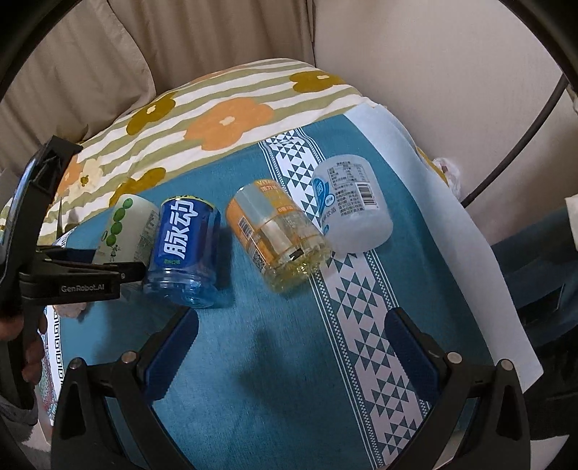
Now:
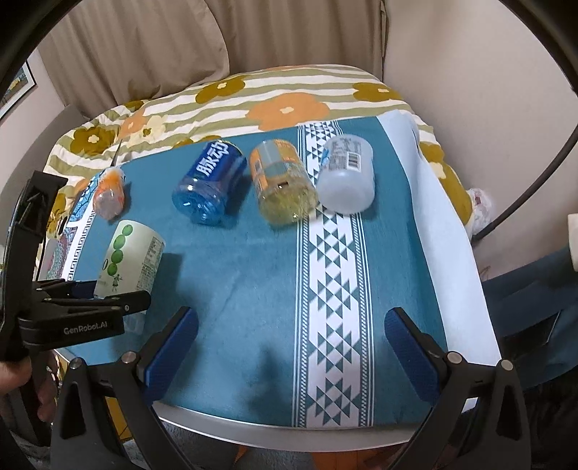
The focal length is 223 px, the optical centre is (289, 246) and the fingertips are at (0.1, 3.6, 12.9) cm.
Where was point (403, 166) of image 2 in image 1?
[394, 169]
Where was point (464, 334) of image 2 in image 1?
[503, 343]
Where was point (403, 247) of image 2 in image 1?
[426, 272]
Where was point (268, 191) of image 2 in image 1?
[278, 267]
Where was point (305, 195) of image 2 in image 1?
[318, 252]
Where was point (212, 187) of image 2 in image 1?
[195, 273]
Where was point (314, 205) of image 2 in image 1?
[326, 255]
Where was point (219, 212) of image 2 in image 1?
[213, 296]
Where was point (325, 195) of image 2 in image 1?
[340, 243]
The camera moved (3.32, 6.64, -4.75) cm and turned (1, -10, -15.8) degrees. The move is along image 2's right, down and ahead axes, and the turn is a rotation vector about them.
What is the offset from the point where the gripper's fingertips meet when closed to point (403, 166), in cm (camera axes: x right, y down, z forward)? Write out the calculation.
In image 1: (394, 169)
Lens distortion: significant, but it mostly cancels in the depth
Without the rotation = (394, 169) rotated by (-1, 10, 15.8) degrees = (465, 205)
Shift in x = 465 - 403 = 62 px
Pixels from centre = 465 - 289 = 176 px
Depth = (focal length * move right - pixels from centre * move ahead) / shift = (223 * 3.32 - 176 * (-4.75)) / 62 = (740.36 - (-836)) / 62 = 1576.36 / 62 = 25.4 cm
Right of the camera ≈ 15.1 cm
Down from the camera ≈ -10.7 cm
From the fingertips = (right, down, depth) - fingertips = (15.1, -10.7, 25.4) - (0.1, 3.6, 12.9) = (15.0, -14.3, 12.5) cm
Would closing now pinch that exact spot? no
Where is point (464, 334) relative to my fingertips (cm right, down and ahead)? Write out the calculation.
In image 1: (503, 343)
Lens distortion: too large to triangulate
Depth by eye ≈ 11.6 cm
Right of the camera ≈ 12.8 cm
Down from the camera ≈ 6.5 cm
From the fingertips = (right, down, depth) - fingertips = (12.8, 6.5, 11.6) - (0.1, 3.6, 12.9) = (12.7, 2.9, -1.3) cm
Would closing now pinch that exact spot? no
